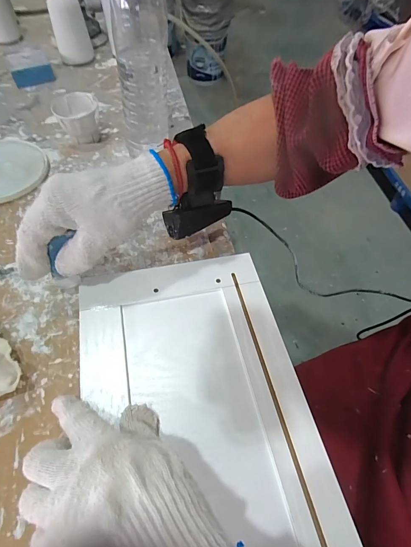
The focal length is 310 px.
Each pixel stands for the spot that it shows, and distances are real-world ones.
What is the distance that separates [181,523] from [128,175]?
0.23 m

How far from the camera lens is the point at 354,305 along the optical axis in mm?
1239

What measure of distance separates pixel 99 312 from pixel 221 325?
115mm

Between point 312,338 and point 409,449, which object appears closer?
point 409,449

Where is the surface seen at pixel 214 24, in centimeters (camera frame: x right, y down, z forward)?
(5.0, -147.3, 210.9)

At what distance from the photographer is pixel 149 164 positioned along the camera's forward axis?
26.0 centimetres

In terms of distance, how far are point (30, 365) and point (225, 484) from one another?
0.20m

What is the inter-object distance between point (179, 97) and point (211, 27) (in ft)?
6.36

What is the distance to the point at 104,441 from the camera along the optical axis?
174 millimetres

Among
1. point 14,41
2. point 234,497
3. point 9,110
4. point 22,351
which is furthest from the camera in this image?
point 14,41

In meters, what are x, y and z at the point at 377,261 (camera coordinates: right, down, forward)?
(0.751, -0.028, 1.385)

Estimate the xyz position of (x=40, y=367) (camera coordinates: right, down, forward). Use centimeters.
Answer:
(-14.8, 8.8, 26.3)

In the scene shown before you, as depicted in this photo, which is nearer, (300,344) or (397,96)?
(397,96)

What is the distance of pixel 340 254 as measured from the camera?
141.4 centimetres

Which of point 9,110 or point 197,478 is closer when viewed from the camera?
point 197,478

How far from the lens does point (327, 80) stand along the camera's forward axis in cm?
26.1

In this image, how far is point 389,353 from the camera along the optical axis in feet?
1.08

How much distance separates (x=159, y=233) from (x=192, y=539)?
11.67 inches

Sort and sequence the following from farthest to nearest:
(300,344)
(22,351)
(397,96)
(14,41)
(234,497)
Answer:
(300,344) > (14,41) > (22,351) > (397,96) > (234,497)

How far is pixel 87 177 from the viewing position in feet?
0.82

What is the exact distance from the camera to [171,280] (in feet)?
1.02

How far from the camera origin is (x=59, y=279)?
0.29 metres

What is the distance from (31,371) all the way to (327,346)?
106.4 cm
